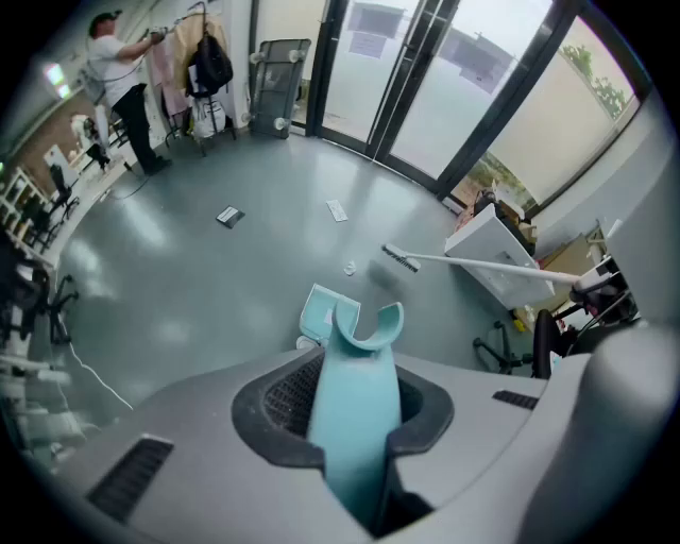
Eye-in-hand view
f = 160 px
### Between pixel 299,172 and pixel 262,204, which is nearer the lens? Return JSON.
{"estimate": "pixel 262,204"}

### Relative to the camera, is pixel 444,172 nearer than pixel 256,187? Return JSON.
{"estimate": false}

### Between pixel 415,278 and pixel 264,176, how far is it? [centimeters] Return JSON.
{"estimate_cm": 149.1}

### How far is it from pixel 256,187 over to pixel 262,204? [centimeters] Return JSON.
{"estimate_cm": 22.3}

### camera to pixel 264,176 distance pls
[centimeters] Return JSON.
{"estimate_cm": 120.2}

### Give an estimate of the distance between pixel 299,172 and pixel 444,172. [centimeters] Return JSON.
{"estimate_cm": 151.5}

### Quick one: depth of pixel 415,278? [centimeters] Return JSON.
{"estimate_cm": 108.1}

